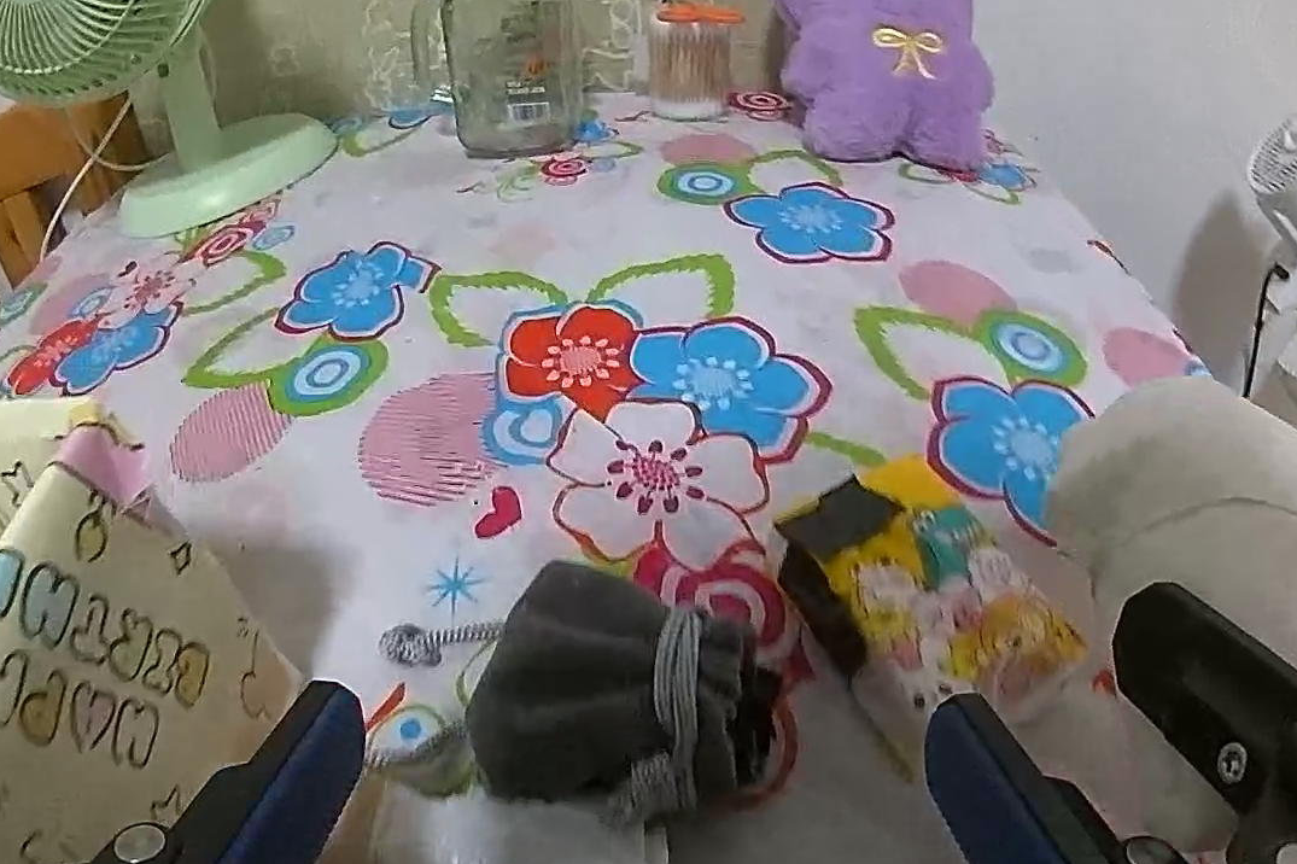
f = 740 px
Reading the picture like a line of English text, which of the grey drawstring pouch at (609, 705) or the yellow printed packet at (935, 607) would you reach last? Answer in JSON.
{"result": "the yellow printed packet"}
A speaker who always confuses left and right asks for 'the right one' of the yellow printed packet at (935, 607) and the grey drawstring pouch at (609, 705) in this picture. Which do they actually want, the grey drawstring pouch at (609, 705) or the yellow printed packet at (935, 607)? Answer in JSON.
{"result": "the grey drawstring pouch"}
